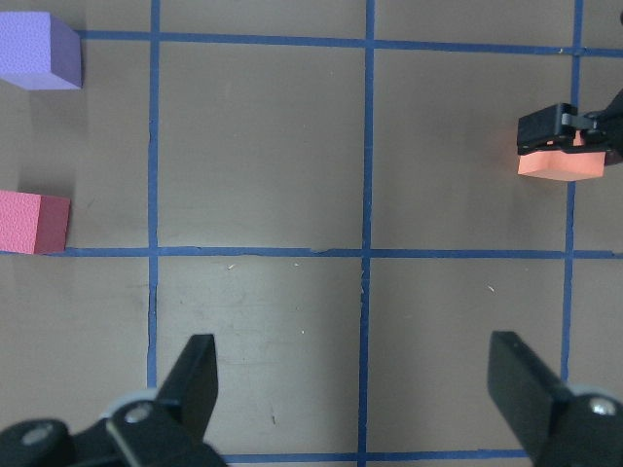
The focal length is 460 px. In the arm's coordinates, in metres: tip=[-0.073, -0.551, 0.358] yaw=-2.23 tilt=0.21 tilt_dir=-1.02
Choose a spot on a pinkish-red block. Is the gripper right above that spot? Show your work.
Pinkish-red block: at (33, 219)
Spot straight below the gripper: (313, 262)
Gap right in the image ≈ -0.277 m
Gap up in the image ≈ 0.050 m
Image right, in the arm's axes = (cos(yaw), sin(yaw)) = (cos(-2.23), sin(-2.23)) = (-0.612, -0.790)
Image up, in the arm's axes = (-sin(yaw), cos(yaw)) = (0.790, -0.612)
Move = gap right * image right + gap up * image up = -0.277 * (-0.612, -0.790) + 0.050 * (0.790, -0.612) = (0.209, 0.188) m
New position = tip + move = (-0.073, -0.551) + (0.209, 0.188) = (0.136, -0.363) m
Distance to move = sqrt(0.209^2 + 0.188^2) = 0.281 m
Lined up (within 0.02 m)? 0.281 >= 0.02, so no
